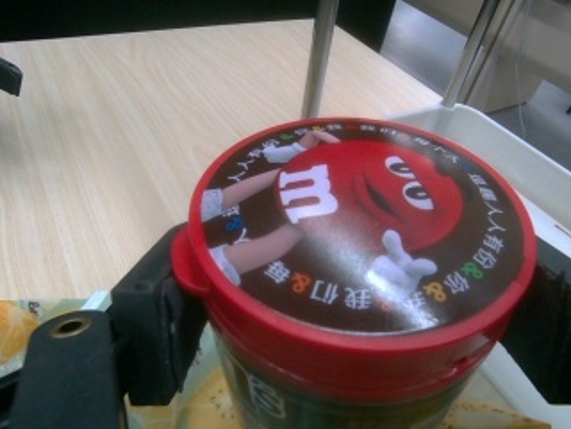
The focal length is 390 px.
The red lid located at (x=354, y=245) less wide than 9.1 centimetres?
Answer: yes
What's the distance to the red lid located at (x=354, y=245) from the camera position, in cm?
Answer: around 7.1 centimetres
